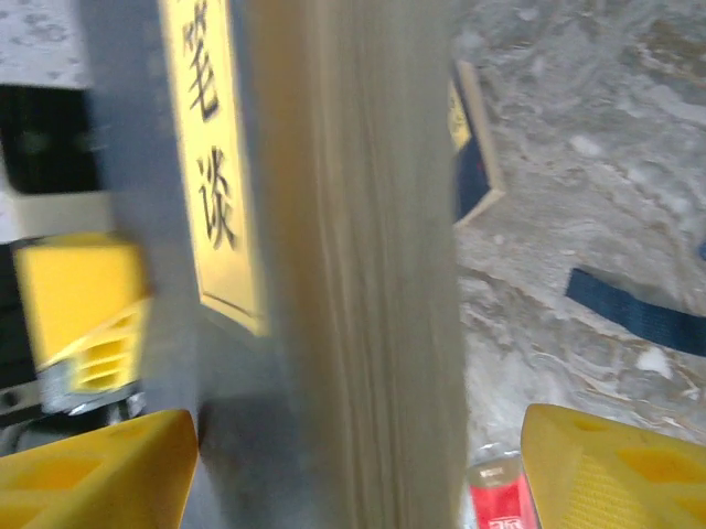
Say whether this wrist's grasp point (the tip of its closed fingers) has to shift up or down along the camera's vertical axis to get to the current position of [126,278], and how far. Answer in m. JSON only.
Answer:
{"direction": "up", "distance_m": 0.032}

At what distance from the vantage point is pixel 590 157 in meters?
0.347

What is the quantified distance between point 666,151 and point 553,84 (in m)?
0.136

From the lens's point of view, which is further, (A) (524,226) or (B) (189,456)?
(A) (524,226)

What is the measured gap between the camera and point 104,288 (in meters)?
0.121

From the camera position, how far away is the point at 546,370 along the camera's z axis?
0.355 metres

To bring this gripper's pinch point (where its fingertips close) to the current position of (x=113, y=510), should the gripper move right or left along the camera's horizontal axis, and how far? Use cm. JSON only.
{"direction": "left", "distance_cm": 3.8}

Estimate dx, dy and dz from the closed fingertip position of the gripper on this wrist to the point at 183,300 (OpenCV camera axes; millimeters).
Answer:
(-40, -27, 3)

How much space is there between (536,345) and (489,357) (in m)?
0.058

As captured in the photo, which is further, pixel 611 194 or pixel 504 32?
pixel 504 32

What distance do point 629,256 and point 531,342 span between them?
0.109 metres

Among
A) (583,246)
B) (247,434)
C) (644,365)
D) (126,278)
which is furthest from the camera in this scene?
(583,246)

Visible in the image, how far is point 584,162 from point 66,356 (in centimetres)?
37.3

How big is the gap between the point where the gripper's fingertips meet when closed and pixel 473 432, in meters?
0.367

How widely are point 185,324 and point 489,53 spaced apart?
0.497 m

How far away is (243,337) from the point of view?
0.072 m

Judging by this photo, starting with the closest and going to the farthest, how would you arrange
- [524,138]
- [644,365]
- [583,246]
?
[644,365] < [583,246] < [524,138]

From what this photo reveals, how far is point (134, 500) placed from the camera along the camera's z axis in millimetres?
70

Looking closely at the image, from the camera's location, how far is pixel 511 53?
450 millimetres

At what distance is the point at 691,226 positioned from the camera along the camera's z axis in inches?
10.80

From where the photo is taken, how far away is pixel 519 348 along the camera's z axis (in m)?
0.384

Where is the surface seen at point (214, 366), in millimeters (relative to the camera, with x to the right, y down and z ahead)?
(-28, 20, 85)

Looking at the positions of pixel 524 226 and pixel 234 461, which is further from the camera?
pixel 524 226

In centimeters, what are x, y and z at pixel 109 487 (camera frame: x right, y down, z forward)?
(-3.7, 3.4, 6.4)

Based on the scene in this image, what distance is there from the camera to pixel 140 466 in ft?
0.237

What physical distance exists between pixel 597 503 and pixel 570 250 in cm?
32.0

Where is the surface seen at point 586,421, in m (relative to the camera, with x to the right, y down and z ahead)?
(0.044, 0.030, 0.082)
